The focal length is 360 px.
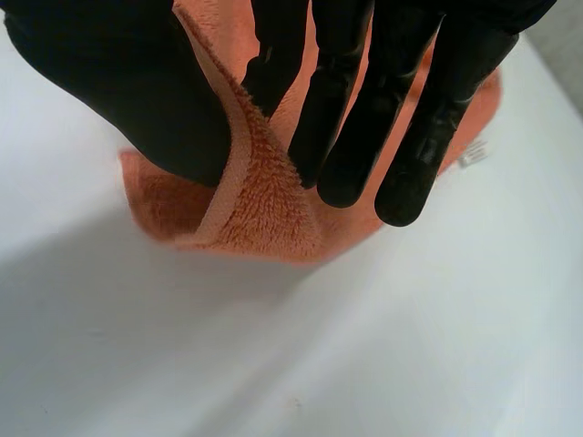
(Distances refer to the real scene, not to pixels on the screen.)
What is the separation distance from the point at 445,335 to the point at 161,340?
0.201 metres

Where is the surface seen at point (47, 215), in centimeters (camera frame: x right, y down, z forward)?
(-11.7, 0.0, 17.3)

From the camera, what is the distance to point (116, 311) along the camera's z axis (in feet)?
0.567

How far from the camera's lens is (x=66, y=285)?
0.167m

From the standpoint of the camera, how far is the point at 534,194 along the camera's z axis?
0.401 metres

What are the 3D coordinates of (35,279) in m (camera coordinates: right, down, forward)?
(-0.116, 0.029, 0.163)

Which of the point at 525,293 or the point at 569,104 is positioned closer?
the point at 525,293

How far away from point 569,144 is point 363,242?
447 millimetres

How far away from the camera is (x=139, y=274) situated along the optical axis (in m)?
0.181

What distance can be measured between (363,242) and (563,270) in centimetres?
26.8

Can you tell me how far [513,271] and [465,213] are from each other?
71 millimetres

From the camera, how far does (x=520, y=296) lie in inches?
12.71

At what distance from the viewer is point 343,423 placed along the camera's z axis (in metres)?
0.205

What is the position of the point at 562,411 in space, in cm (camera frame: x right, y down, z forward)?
(23.0, 16.5, 29.9)

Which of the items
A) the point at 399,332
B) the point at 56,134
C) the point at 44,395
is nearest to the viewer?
the point at 44,395

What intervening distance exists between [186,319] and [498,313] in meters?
0.259

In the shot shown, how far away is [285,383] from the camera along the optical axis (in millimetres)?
197

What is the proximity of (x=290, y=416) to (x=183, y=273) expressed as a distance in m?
0.096

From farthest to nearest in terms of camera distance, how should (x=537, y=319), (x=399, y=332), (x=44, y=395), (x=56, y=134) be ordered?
(x=537, y=319), (x=399, y=332), (x=56, y=134), (x=44, y=395)

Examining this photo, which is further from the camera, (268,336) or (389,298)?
(389,298)

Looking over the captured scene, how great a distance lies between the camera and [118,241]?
0.599 feet

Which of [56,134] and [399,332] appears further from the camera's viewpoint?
[399,332]

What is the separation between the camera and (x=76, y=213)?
0.585ft
